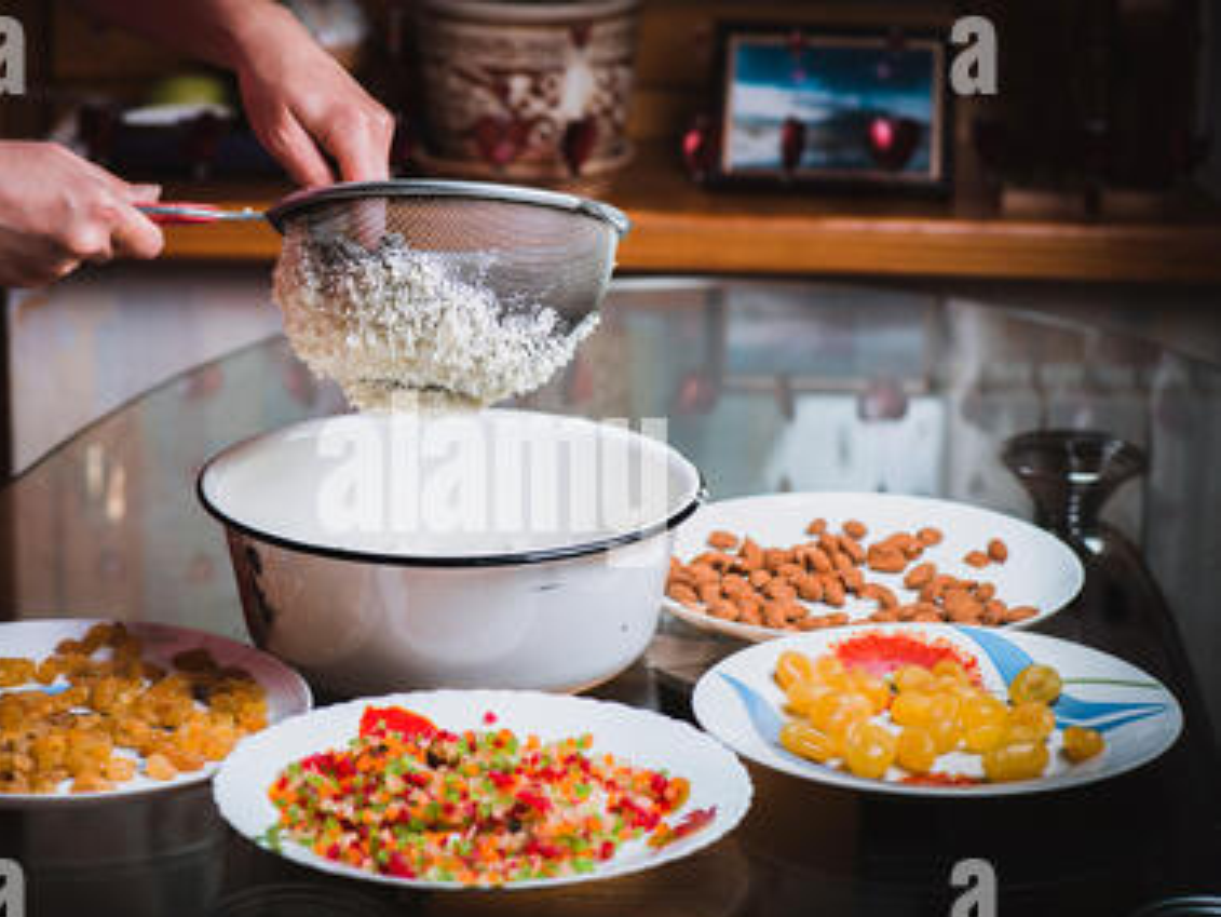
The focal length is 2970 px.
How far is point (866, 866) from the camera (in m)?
1.32
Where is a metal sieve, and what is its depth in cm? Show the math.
Pixel: (435, 283)
Opposite edges: (150, 212), (604, 290)
Span in the image = sqrt((604 - 150)^2 + (290 - 212)^2) = 461 px
Real span: about 24.2 cm
Depth = focal length * real span / span in the image = 2970 * 24.2 / 461 = 155.9 cm
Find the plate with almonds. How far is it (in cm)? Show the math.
Pixel: (863, 565)
Opposite edges: (672, 565), (1083, 568)
Span in the image = sqrt((1083 - 672)^2 + (568 - 565)^2) = 411 px
Real span: about 23.0 cm
Depth = focal length * real span / span in the image = 2970 * 23.0 / 411 = 166.2 cm
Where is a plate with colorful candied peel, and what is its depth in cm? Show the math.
Pixel: (480, 789)
Opposite edges: (215, 789), (746, 789)
Span in the image = 746 - 215 = 531 px
Real span: about 24.3 cm
Depth = focal length * real span / span in the image = 2970 * 24.3 / 531 = 135.9 cm
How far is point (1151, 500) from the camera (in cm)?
180.5
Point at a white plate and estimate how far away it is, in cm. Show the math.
Pixel: (519, 717)
Opposite edges: (221, 769), (740, 769)
Span in the image = 740 - 221 = 519 px
Real span: about 24.6 cm
Depth = focal length * real span / span in the image = 2970 * 24.6 / 519 = 140.8 cm
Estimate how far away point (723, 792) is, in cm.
136.1
